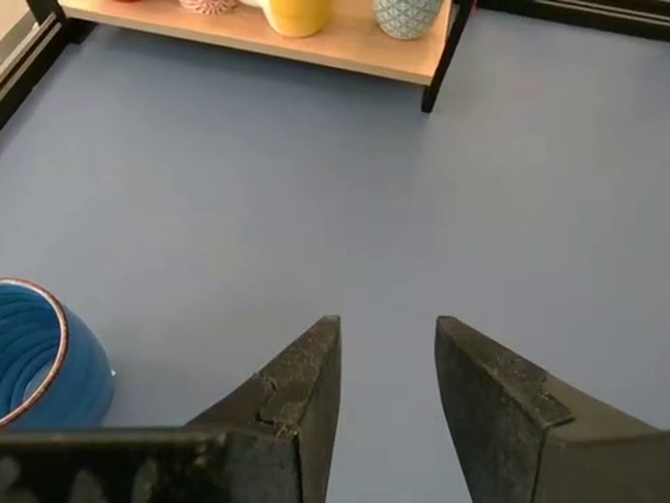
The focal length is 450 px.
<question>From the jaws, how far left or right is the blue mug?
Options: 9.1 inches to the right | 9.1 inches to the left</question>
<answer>9.1 inches to the left</answer>
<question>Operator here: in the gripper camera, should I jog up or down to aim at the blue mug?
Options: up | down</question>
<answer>down</answer>
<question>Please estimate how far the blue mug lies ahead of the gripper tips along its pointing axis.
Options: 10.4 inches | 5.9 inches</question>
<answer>5.9 inches</answer>
